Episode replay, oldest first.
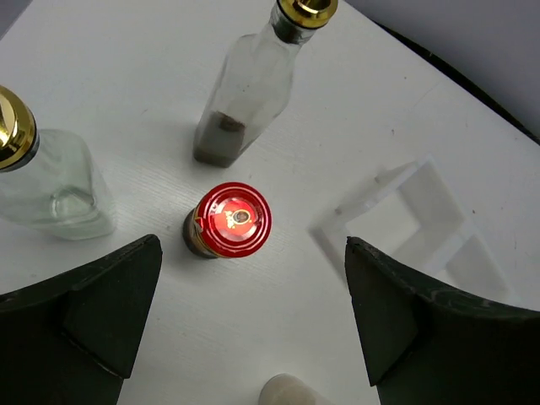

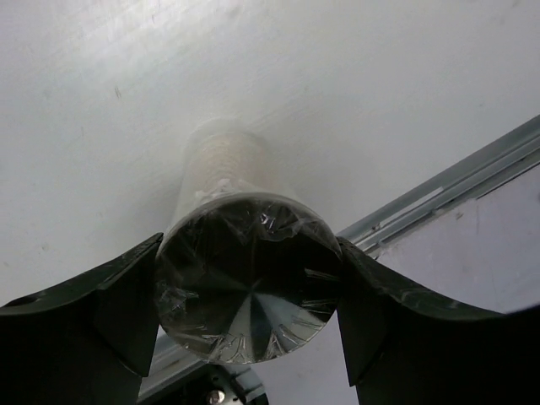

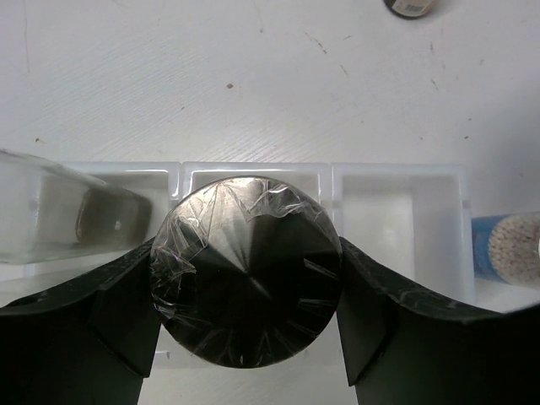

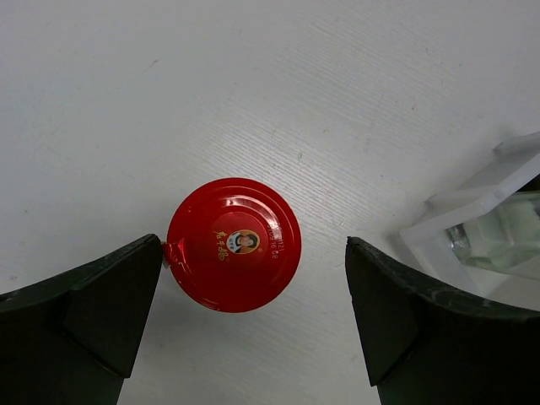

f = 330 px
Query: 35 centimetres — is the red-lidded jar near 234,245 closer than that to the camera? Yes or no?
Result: Yes.
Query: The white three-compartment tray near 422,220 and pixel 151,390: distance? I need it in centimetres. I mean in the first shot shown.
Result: 44.1 centimetres.
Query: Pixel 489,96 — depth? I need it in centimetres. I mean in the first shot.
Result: 65.3 centimetres.
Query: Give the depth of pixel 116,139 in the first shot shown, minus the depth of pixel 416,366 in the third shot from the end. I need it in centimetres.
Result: 32.4 centimetres.
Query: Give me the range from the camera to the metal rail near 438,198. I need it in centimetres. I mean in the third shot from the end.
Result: 32.7 centimetres.
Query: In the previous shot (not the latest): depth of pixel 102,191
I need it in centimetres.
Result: 25.7 centimetres.
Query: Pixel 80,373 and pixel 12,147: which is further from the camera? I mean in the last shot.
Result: Pixel 12,147.
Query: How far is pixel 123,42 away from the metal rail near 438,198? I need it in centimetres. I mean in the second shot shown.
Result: 31.0 centimetres.
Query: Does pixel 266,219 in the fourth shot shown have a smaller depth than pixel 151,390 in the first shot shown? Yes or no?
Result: Yes.
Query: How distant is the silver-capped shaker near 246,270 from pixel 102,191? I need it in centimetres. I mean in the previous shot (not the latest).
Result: 19.6 centimetres.
